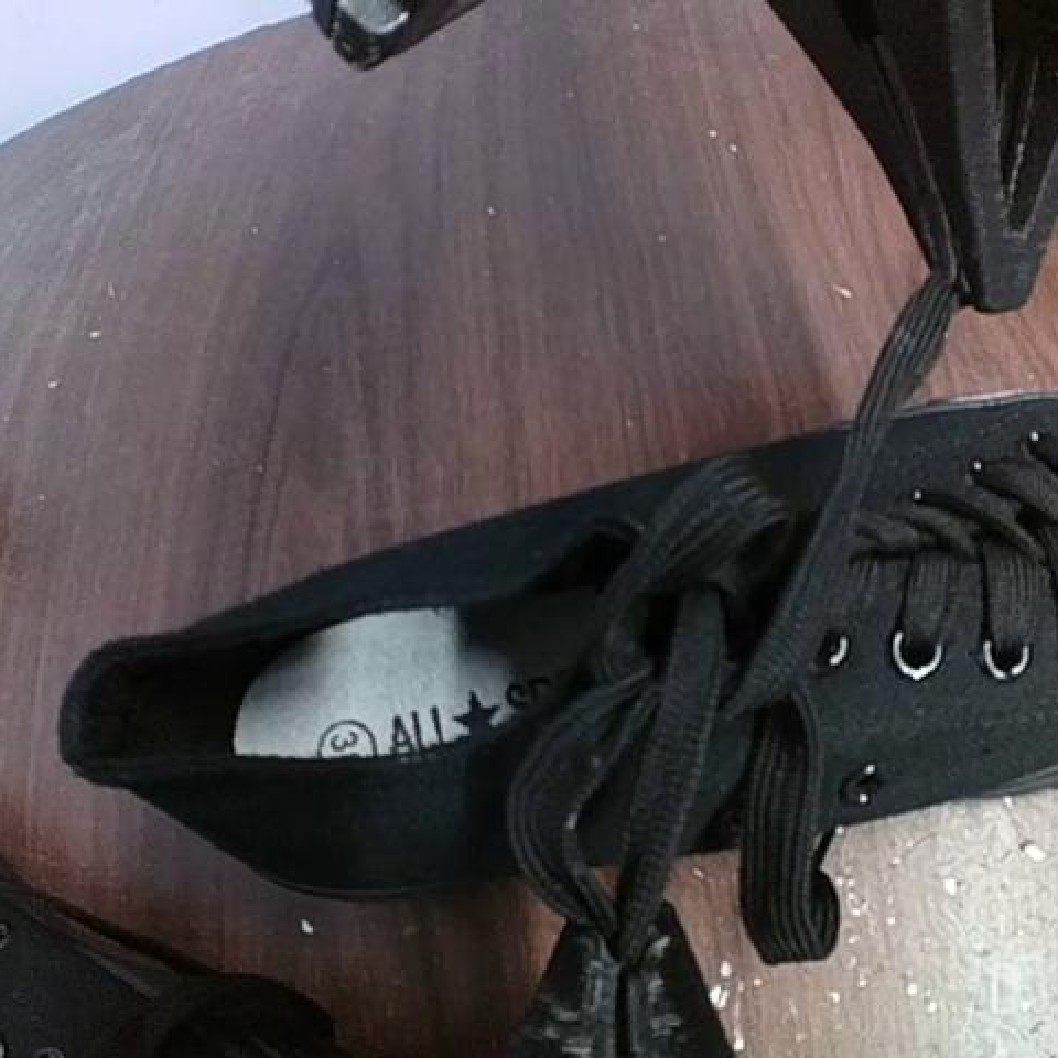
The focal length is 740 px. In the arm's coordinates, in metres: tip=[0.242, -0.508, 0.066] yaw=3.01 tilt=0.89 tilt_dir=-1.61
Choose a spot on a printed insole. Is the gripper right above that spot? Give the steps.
Printed insole: at (406, 682)
Where the gripper would land: (648, 920)
Gap right in the image ≈ -0.046 m
Gap up in the image ≈ 0.046 m
Image right, in the arm's axes = (cos(yaw), sin(yaw)) = (cos(3.01), sin(3.01)) = (-0.991, 0.131)
Image up, in the arm's axes = (-sin(yaw), cos(yaw)) = (-0.131, -0.991)
Move = gap right × image right + gap up × image up = -0.046 × (-0.991, 0.131) + 0.046 × (-0.131, -0.991) = (0.040, -0.052) m
New position = tip + move = (0.242, -0.508) + (0.040, -0.052) = (0.282, -0.560) m
Distance to move = √(0.040² + (-0.052)²) = 0.066 m
Lined up (within 0.02 m)? 0.066 ≥ 0.02, so no
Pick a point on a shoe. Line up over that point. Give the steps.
Shoe: at (122, 992)
Where the gripper would land: (648, 920)
Gap right in the image ≈ -0.102 m
Gap up in the image ≈ -0.027 m
Image right, in the arm's axes = (cos(yaw), sin(yaw)) = (cos(3.01), sin(3.01)) = (-0.991, 0.131)
Image up, in the arm's axes = (-sin(yaw), cos(yaw)) = (-0.131, -0.991)
Move = gap right × image right + gap up × image up = -0.102 × (-0.991, 0.131) + (-0.027) × (-0.131, -0.991) = (0.105, 0.013) m
New position = tip + move = (0.242, -0.508) + (0.105, 0.013) = (0.347, -0.495) m
Distance to move = √(0.105² + 0.013²) = 0.106 m
Already lined up (within 0.02 m)? 0.106 ≥ 0.02, so no
